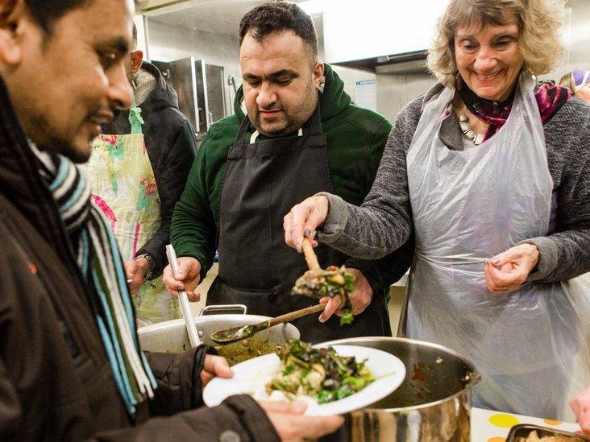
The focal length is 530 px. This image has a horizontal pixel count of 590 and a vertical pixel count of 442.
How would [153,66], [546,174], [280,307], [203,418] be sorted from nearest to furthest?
[203,418] < [546,174] < [280,307] < [153,66]

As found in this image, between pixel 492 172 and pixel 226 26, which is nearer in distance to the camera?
pixel 492 172

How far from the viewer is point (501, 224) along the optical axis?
1.24 meters

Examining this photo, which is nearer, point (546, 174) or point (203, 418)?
point (203, 418)

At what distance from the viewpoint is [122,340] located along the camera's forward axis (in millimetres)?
725

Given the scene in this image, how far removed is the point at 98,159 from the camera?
174 cm

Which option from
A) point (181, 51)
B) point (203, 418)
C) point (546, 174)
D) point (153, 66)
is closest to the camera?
point (203, 418)

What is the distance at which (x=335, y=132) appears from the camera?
149 cm

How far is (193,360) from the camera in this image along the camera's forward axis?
0.86 metres

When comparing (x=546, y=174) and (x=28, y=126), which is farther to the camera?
(x=546, y=174)

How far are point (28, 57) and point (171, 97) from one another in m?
1.33

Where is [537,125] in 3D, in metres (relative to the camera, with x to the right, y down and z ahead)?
(0.54, -0.21, 1.22)

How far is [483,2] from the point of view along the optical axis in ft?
3.96

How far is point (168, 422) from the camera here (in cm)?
55

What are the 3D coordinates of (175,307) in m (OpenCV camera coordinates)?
(-0.43, 0.31, 1.88)

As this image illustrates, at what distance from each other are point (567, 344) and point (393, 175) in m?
0.56

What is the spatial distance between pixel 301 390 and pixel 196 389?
0.56 ft

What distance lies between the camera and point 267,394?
0.82 meters

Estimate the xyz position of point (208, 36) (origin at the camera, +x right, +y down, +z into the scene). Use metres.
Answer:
(-0.61, -1.30, 3.73)

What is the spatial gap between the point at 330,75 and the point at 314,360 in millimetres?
934

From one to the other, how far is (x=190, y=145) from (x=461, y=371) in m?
1.27

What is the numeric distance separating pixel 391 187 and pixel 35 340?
3.36ft

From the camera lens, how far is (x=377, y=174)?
4.63 ft
